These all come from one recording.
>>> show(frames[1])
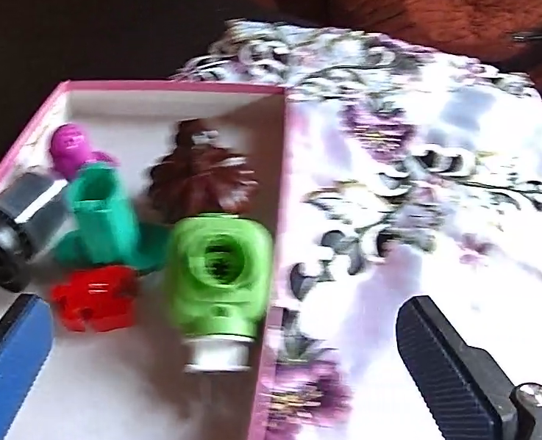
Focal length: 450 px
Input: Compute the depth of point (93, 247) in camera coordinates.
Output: 22.9 cm
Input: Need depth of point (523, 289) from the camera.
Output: 25.3 cm
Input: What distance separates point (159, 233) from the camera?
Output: 26.2 cm
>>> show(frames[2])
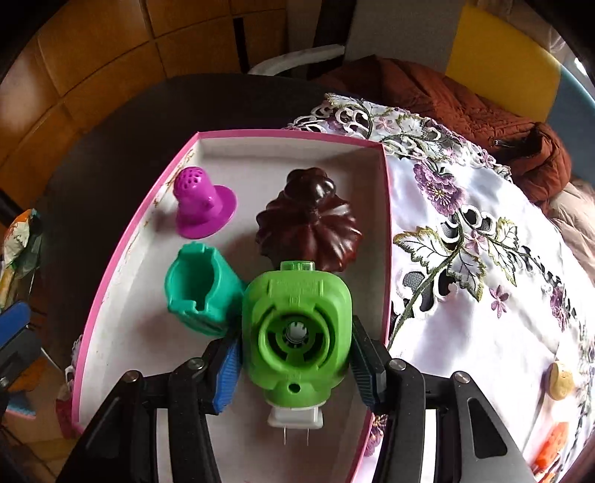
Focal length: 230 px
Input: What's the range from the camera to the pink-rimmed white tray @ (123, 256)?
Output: 14.4 cm
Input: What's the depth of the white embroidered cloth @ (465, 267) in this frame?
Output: 15.4 cm
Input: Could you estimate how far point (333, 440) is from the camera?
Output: 10.3 cm
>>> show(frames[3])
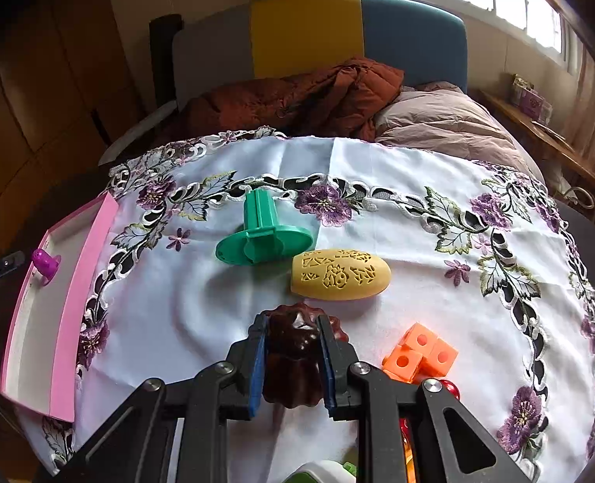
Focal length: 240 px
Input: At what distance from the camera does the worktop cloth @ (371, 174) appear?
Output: 27.1 cm
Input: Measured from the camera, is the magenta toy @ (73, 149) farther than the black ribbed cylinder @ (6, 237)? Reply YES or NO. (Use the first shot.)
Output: YES
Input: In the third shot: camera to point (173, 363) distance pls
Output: 14.4 cm
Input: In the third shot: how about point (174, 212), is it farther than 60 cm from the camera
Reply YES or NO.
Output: NO
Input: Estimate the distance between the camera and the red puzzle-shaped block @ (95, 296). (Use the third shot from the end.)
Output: 22.3 cm
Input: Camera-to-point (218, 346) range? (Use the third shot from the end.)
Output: 20.0 cm
